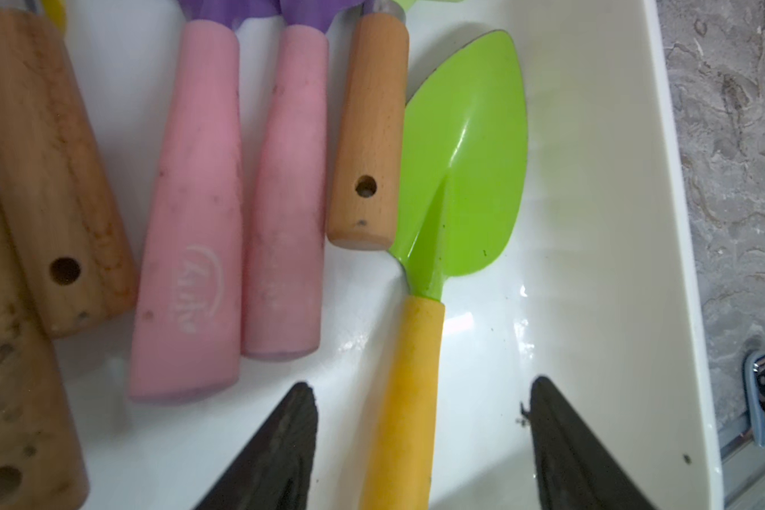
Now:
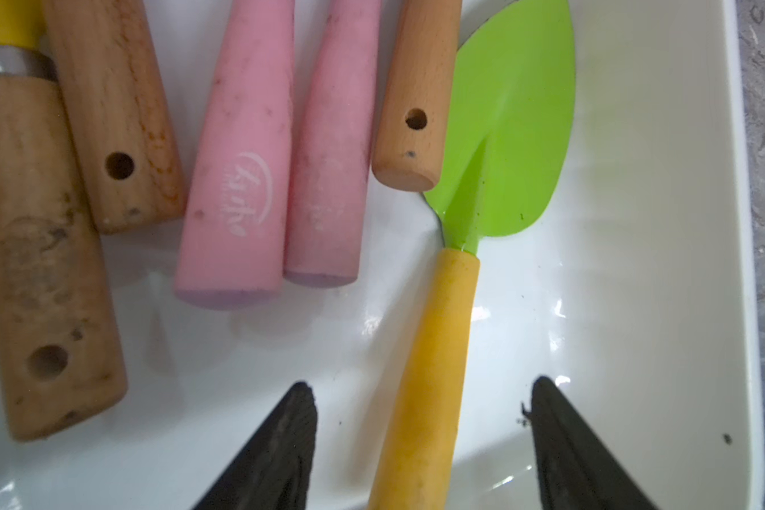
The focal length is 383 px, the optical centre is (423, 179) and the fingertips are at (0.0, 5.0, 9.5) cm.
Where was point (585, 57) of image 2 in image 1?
[535, 93]
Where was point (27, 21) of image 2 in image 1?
out of view
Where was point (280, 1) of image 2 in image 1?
[223, 81]
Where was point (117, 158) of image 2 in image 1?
[61, 264]
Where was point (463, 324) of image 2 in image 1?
[430, 374]
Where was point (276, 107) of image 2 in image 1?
[223, 192]
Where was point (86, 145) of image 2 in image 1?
[28, 254]
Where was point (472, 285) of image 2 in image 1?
[438, 332]
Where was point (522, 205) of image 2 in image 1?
[484, 242]
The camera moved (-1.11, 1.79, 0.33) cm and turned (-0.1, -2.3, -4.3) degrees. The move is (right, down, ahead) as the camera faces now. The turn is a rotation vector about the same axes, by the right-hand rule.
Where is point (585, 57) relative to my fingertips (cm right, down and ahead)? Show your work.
Same point in image 1: (535, 93)
Lens distortion: small
With the camera's turn undone = (535, 93) rotated by (0.1, 2.3, 4.3) degrees = (558, 101)
Shift in y = 101 − 57 = 44 px
Pixels from centre = 101 − 179 = -78 px
Depth = (focal length × move down − pixels from centre × move ahead) ÷ shift = (383 × 1.79 − (-78) × 0.33) ÷ 44 = (685.57 − (-25.74)) ÷ 44 = 711.31 ÷ 44 = 16.2 cm
Right of the camera ≈ 6.9 cm
Down from the camera ≈ -4.9 cm
Offset = (right, down, depth) − fingertips = (6.9, -4.9, 16.2) − (0.0, 5.0, 9.5) = (6.9, -9.9, 6.7) cm
Between the fingers? no
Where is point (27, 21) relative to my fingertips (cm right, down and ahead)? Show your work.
Same point in image 1: out of view, so can't triangulate
Depth by eye ≈ 9.9 cm
Right of the camera ≈ -10.3 cm
Down from the camera ≈ -3.9 cm
Offset = (right, down, depth) − fingertips = (-10.3, -3.9, 9.9) − (0.0, 5.0, 9.5) = (-10.3, -8.9, 0.4) cm
Between the fingers? no
